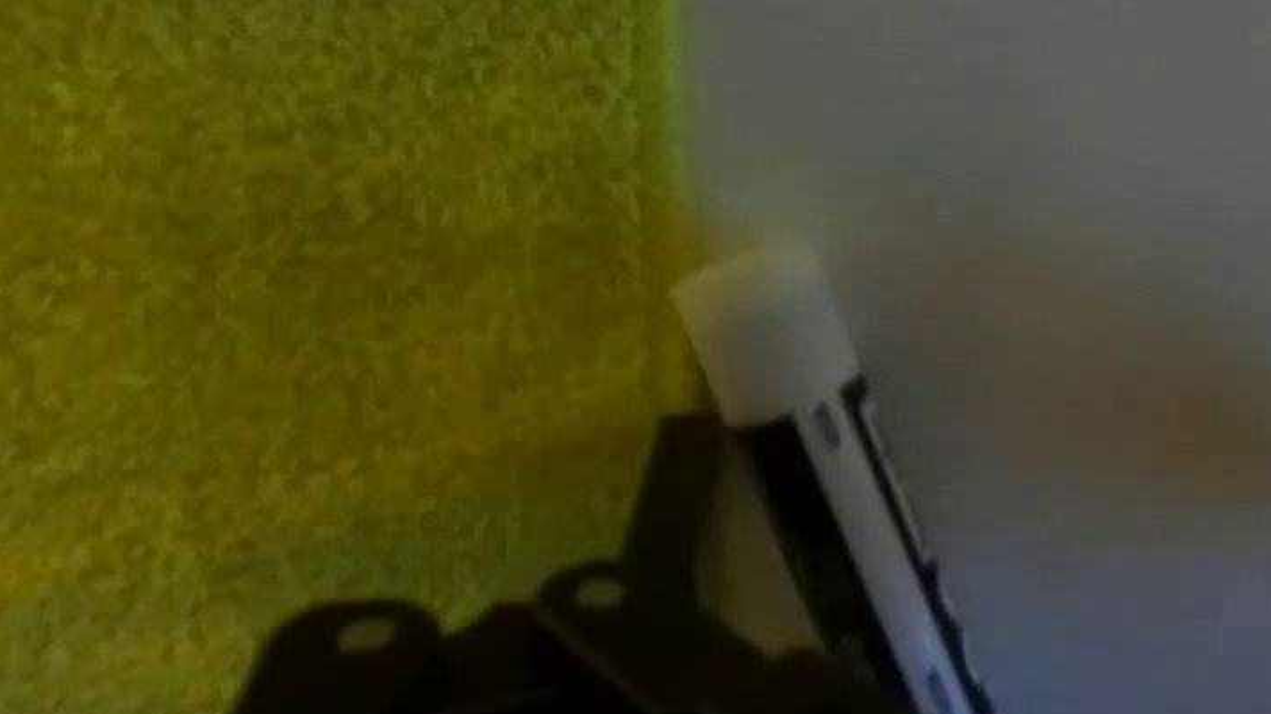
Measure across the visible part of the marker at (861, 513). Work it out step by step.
Physical size ≈ 1.7 cm
Endpoints: (782, 545), (905, 497)
Size in pixels = √((905 - 782)² + (545 - 497)²) = 132 px
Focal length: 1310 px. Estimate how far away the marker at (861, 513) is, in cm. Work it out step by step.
Distance from the camera = focal length × physical size / size in pixels = 1310 × 1.7 / 132 = 16.9 cm
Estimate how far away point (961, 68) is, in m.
0.163
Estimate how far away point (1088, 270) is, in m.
0.166
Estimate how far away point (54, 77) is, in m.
0.168
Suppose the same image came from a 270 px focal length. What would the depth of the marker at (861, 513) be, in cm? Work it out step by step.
Distance from the camera = focal length × physical size / size in pixels = 270 × 1.7 / 132 = 3.5 cm
